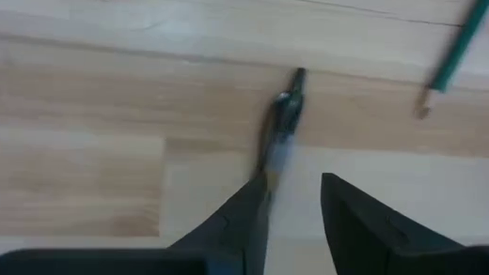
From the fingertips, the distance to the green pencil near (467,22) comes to 4.9 inches.
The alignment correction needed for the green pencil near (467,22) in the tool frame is 3.6 inches to the right and 2.1 inches up.
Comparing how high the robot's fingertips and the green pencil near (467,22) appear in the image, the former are lower.
